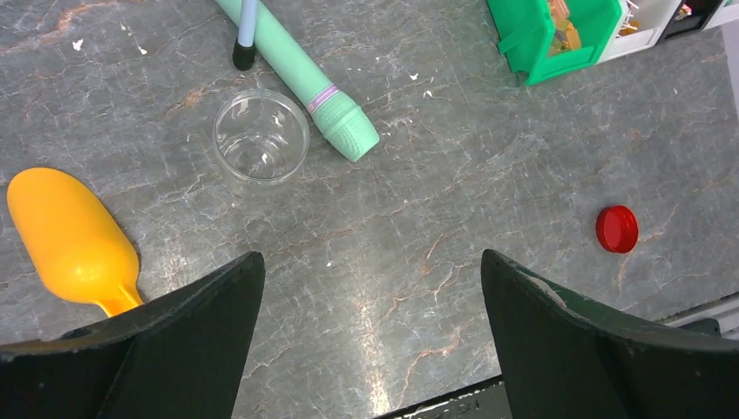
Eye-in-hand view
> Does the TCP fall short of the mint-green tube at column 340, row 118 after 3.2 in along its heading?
Yes
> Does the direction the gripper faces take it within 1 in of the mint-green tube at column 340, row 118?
No
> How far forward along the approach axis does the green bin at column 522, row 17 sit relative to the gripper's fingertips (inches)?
14.0 in
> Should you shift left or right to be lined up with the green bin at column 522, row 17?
Right
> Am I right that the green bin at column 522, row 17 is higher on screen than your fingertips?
Yes
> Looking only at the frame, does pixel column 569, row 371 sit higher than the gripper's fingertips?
No
